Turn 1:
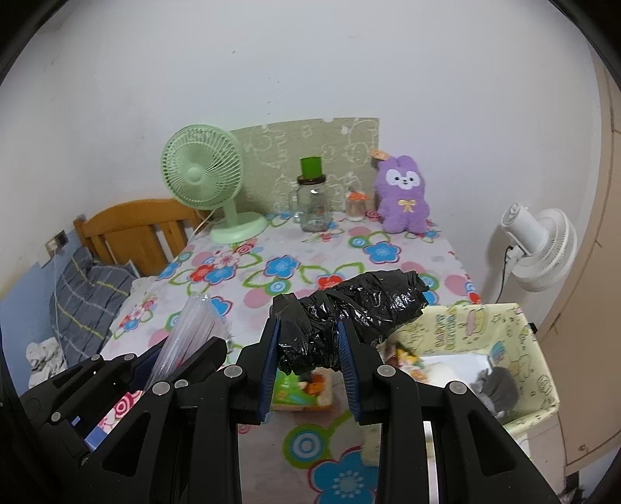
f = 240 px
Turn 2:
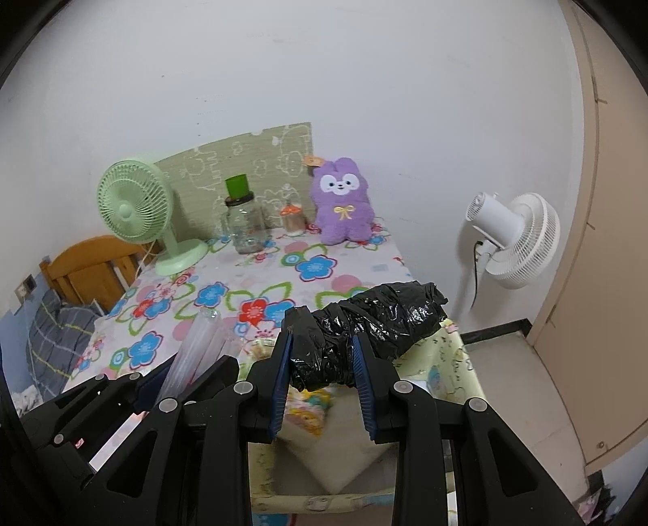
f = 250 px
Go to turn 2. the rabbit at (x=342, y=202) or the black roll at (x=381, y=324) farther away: rabbit
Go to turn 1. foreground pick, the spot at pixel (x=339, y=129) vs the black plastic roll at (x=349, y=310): black plastic roll at (x=349, y=310)
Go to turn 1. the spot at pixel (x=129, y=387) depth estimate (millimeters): 88
